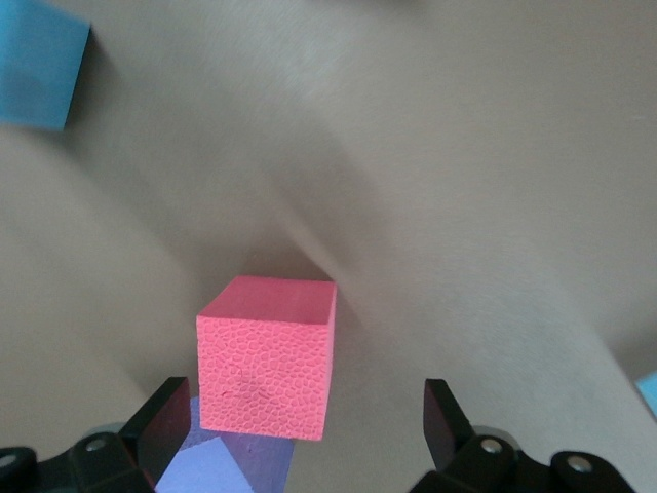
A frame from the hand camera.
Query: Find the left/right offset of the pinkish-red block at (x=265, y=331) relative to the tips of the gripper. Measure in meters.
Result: Left 0.020 m
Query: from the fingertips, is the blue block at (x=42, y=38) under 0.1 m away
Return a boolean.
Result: False
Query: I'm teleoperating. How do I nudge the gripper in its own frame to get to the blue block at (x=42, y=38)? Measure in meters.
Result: Left 0.128 m, then up 0.161 m, then forward 0.039 m
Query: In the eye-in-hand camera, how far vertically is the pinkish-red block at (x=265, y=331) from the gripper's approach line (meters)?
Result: Up 0.025 m
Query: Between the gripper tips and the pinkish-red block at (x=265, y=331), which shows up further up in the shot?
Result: The pinkish-red block at (x=265, y=331)
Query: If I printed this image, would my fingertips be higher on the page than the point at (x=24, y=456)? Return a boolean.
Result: True
